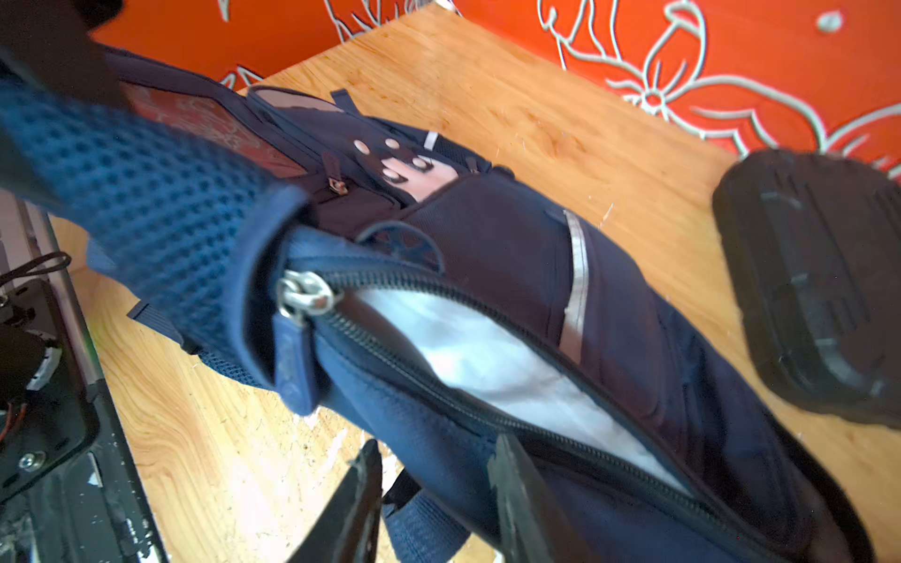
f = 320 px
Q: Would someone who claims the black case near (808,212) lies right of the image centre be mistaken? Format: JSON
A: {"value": "no"}
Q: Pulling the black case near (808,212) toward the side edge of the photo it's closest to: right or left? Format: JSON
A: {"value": "right"}
